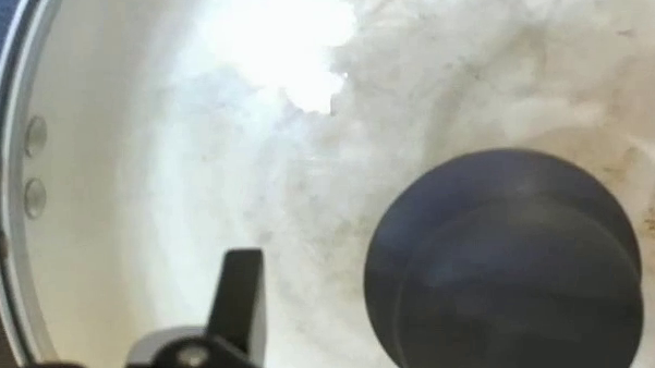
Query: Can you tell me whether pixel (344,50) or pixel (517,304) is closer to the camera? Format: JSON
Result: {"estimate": "pixel (517,304)"}
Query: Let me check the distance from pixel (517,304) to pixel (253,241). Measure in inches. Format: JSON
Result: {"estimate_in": 5.6}
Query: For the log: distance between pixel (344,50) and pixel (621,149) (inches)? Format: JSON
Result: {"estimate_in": 4.1}
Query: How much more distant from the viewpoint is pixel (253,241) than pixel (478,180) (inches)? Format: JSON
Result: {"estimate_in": 4.5}
